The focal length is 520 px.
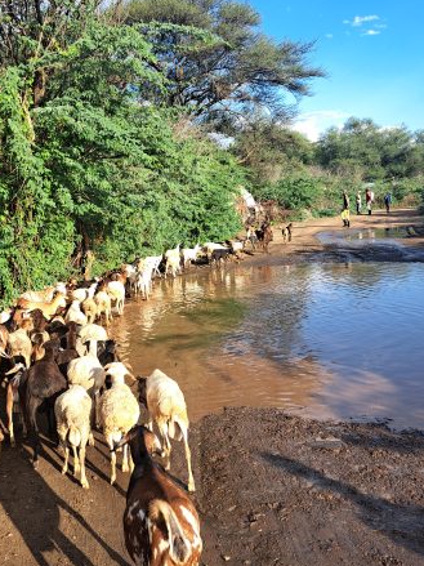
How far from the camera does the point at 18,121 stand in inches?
430

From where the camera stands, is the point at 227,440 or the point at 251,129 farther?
the point at 251,129

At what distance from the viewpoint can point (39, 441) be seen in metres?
6.99

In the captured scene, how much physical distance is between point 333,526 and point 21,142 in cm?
932

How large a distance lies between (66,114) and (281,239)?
66.2ft

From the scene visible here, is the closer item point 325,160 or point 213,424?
point 213,424

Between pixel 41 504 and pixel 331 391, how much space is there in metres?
4.94

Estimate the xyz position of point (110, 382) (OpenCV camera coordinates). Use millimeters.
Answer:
(-1417, 1370, 7170)

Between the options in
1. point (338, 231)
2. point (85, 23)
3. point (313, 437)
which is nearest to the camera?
point (313, 437)

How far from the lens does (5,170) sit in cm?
1154

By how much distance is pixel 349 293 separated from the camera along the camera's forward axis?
52.1ft

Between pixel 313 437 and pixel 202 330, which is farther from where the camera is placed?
pixel 202 330

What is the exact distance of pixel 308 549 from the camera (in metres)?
4.94

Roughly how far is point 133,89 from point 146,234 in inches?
228

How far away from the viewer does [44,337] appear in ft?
30.1

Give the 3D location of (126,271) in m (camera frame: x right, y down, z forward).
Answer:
(-2.75, -0.38, 16.54)

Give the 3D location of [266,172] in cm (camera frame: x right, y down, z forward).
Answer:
(396, -820, 3816)

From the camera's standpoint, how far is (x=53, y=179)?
12483 millimetres

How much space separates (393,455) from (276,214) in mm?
30761

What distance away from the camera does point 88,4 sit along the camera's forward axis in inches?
539

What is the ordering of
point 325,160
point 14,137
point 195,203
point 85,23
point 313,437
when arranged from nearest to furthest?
1. point 313,437
2. point 14,137
3. point 85,23
4. point 195,203
5. point 325,160

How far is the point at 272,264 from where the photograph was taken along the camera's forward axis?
74.4 feet

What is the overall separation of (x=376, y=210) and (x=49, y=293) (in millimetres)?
36983
